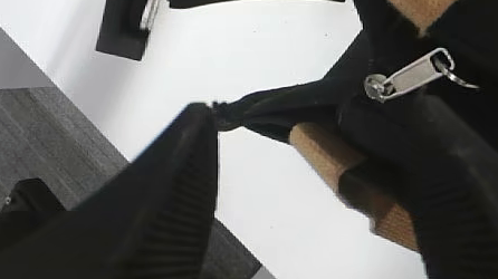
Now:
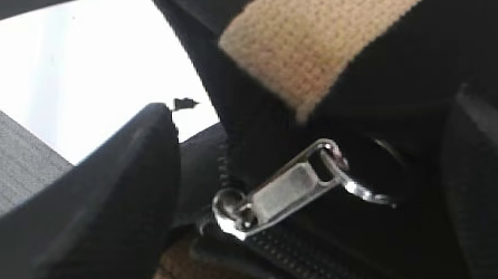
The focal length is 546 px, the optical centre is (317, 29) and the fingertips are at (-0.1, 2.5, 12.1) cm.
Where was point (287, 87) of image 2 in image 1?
[415, 14]
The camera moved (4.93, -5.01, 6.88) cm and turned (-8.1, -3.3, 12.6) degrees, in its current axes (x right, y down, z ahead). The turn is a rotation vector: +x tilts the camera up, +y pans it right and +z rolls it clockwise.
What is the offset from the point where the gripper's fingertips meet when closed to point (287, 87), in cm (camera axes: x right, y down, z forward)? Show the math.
Match in image 1: (415, 14)
Lens distortion: small
With the camera's turn undone = (415, 14) rotated by (8.1, 3.3, -12.6) degrees = (435, -89)
Disparity in y = -89 - 87 = -176 px
Pixels from centre = -89 - 29 = -118 px
Depth = (focal length * move down - pixels from centre * move ahead) / disparity = (546 * (-5.01) - (-118) * 6.88) / (-176) = (-2735.46 - (-811.84)) / (-176) = -1923.62 / (-176) = 10.9 cm
Right of the camera = (x - centre x) * depth / focal length = (287 - 317) * 10.9 / 546 = -0.6 cm
Down from the camera = (y - centre y) * depth / focal length = (87 - 29) * 10.9 / 546 = 1.2 cm
From the fingertips = (right, down, depth) - fingertips = (-0.6, 1.2, 10.9) - (-0.1, 2.5, 12.1) = (-0.5, -1.3, -1.2) cm
Would closing now pinch that exact spot? maybe
